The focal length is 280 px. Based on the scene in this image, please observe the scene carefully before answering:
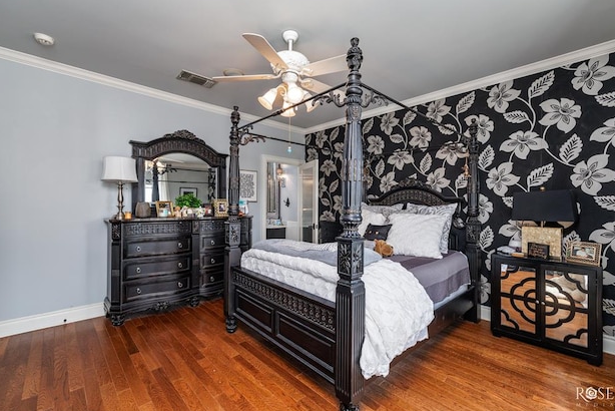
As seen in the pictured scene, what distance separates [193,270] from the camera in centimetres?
352

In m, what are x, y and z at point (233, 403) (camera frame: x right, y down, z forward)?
(-0.48, 1.30, 1.86)

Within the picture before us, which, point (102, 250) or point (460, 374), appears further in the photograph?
point (102, 250)

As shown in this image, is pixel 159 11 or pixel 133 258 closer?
pixel 159 11

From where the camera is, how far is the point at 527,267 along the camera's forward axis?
2.59m

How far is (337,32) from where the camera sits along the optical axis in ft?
7.56

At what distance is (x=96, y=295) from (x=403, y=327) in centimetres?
339

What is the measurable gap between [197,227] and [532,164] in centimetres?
385

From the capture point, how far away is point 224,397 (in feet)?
6.30

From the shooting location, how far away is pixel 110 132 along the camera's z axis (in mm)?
3350

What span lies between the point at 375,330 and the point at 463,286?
5.70ft

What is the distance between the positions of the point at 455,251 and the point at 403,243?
716mm

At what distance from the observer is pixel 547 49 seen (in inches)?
101

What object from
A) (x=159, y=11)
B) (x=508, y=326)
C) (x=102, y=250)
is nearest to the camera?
(x=159, y=11)

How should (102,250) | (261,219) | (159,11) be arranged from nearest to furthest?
(159,11) < (102,250) < (261,219)

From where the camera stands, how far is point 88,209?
3227 mm

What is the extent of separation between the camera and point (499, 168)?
3112 mm

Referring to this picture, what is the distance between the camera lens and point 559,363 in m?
2.32

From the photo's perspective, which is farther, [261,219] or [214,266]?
[261,219]

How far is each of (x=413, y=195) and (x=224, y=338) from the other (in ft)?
9.39

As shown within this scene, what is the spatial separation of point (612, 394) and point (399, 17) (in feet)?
10.2

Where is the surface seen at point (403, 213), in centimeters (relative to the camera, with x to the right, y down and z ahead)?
(119, 9, 347)

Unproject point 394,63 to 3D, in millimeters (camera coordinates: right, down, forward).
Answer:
(892, -1457, 2853)
